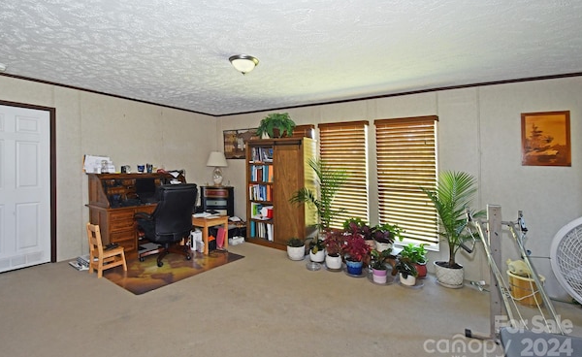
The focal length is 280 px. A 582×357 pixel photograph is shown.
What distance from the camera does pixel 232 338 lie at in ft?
7.49

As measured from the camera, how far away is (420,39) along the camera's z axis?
7.95 ft

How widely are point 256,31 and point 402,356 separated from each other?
8.90 ft

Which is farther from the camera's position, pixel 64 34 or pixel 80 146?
pixel 80 146

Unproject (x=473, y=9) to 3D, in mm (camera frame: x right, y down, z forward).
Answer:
(1230, -1140, 1960)

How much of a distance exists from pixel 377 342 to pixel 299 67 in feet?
8.94

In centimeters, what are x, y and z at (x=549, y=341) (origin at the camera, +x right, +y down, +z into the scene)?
(115, 73, 129)

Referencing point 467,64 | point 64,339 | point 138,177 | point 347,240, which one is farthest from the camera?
point 138,177

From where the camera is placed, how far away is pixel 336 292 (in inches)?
124

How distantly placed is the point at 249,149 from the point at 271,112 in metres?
0.91

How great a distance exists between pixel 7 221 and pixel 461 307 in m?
5.35

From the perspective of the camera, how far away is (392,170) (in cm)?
414

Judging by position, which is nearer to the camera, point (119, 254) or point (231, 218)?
point (119, 254)

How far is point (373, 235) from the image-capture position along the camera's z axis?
3950mm

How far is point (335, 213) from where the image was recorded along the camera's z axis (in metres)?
4.50

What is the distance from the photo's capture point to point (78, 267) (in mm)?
3631

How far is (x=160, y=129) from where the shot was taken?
509 cm

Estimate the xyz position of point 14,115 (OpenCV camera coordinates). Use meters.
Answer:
(-3.48, -0.79, 3.49)

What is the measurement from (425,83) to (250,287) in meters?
3.30

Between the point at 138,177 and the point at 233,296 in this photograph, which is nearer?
the point at 233,296

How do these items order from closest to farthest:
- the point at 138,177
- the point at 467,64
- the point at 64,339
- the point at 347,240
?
the point at 64,339
the point at 467,64
the point at 347,240
the point at 138,177

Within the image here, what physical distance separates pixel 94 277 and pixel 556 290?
5.35 meters

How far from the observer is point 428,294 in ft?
10.3
